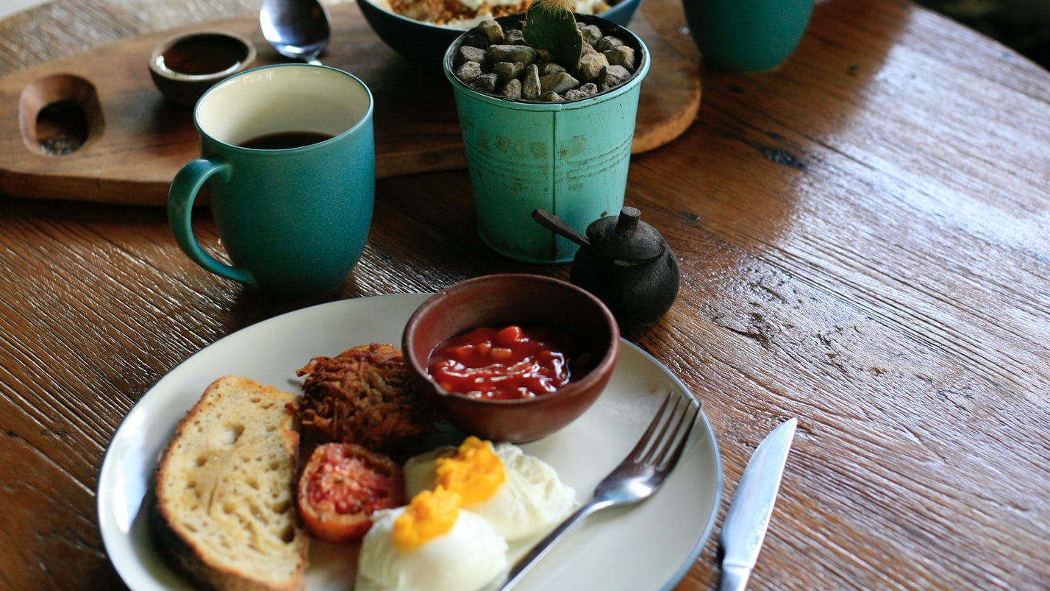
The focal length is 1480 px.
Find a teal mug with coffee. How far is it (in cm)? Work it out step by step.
Pixel: (283, 178)
Edge pixels: (269, 294), (297, 65)
Size in the image = sqrt((297 - 269)^2 + (294 - 65)^2) = 231 px
Physical size ≈ 11.1 cm
Depth = focal length * physical size / size in the image = 1480 * 11.1 / 231 = 71.1 cm
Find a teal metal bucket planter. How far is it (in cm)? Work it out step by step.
Pixel: (548, 157)
Edge pixels: (484, 241), (639, 38)
Size in the image = sqrt((639 - 484)^2 + (241 - 38)^2) = 255 px
Physical size ≈ 12.6 cm
Depth = focal length * physical size / size in the image = 1480 * 12.6 / 255 = 73.1 cm
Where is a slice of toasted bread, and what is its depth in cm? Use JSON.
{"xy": [234, 497], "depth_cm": 59.7}
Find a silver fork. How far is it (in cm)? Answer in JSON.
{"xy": [608, 494], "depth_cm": 59.9}
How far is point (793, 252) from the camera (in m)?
0.760
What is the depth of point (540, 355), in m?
0.632
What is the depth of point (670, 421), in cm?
62.7
